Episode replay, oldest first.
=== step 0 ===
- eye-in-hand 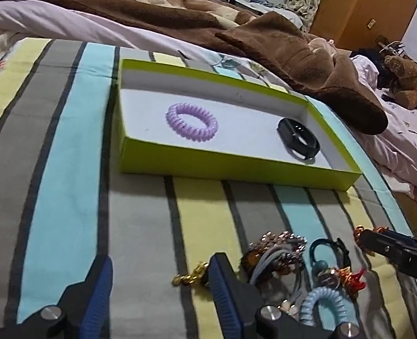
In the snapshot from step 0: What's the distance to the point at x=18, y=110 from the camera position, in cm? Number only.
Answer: 21.1
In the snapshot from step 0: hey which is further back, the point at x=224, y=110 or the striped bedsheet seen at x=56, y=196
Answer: point at x=224, y=110
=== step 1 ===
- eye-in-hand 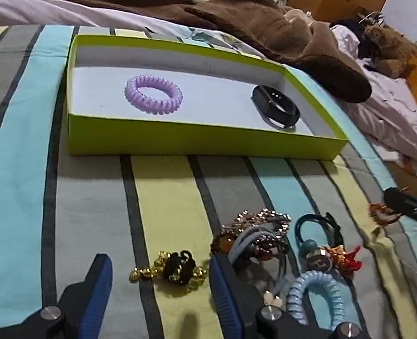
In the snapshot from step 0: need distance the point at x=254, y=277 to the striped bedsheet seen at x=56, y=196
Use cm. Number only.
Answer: 14.4
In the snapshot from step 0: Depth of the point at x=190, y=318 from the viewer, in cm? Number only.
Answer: 14.5
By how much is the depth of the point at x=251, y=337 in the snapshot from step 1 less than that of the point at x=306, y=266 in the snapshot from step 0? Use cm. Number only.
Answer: 13.9
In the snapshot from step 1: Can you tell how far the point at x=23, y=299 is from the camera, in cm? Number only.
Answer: 9.9
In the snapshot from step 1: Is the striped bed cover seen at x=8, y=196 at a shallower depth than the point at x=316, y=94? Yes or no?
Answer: yes
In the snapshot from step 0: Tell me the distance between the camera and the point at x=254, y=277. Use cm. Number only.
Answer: 16.5
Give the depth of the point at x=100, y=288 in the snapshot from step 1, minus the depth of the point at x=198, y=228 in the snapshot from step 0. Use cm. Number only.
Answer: -10.9
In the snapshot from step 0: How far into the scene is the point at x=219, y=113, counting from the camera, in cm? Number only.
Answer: 32.2
